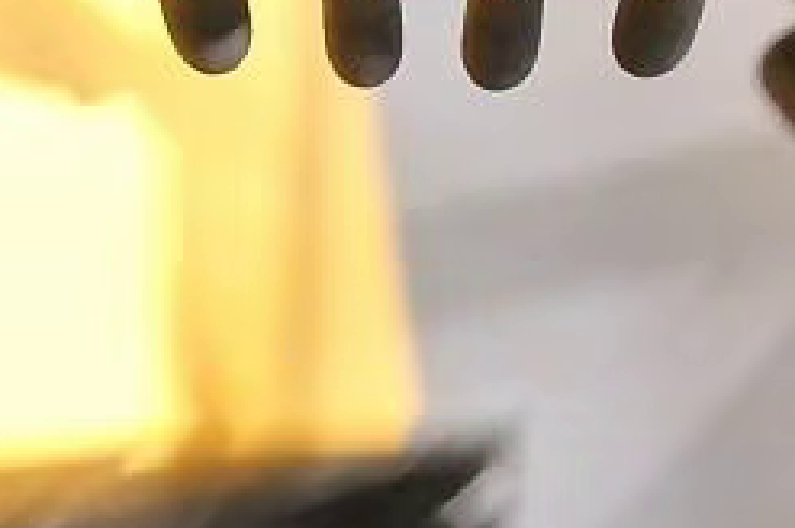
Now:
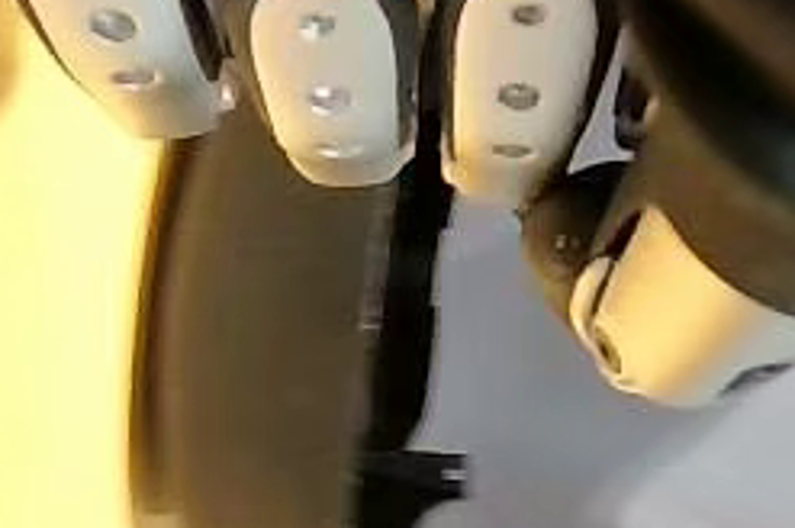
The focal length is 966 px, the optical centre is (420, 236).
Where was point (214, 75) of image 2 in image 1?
moved
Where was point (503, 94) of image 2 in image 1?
moved
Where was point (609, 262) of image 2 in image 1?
moved
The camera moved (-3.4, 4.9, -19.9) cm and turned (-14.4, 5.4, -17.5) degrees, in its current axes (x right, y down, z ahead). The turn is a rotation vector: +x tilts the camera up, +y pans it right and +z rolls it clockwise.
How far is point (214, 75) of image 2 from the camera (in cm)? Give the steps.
Same point in image 1: it moved, so can't triangulate
Depth ≈ 12.0 cm
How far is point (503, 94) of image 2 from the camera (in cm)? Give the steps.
Same point in image 1: it moved, so can't triangulate
Depth ≈ 11.0 cm
